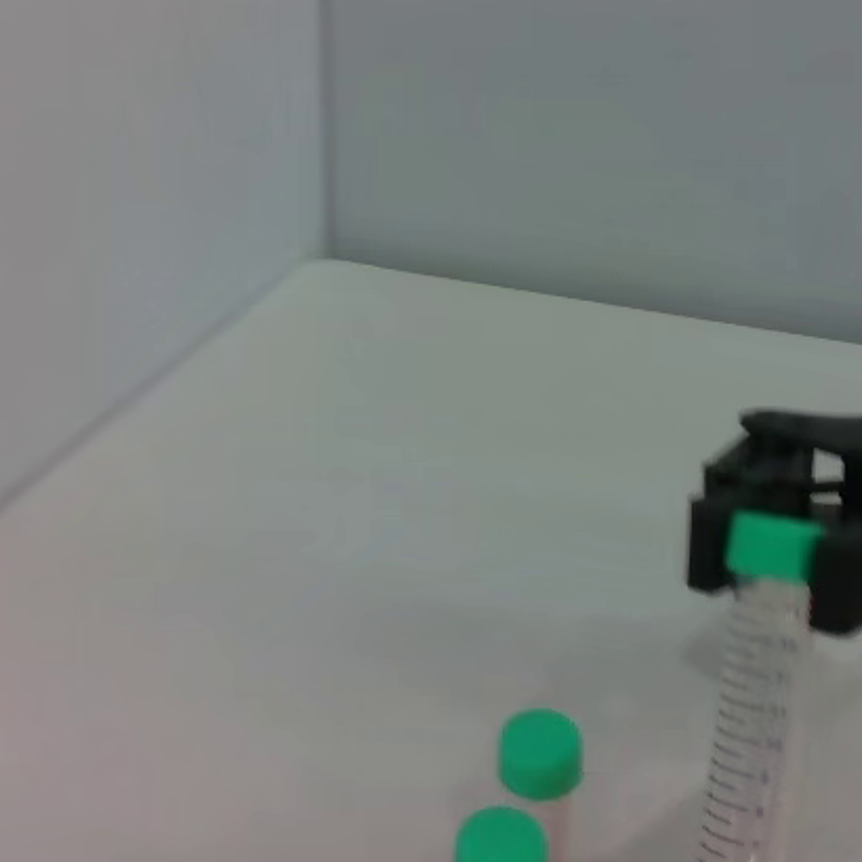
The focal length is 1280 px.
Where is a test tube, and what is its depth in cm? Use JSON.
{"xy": [501, 844], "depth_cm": 27.6}
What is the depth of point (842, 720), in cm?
49.1
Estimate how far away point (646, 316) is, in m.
0.802
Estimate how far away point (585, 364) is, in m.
0.738
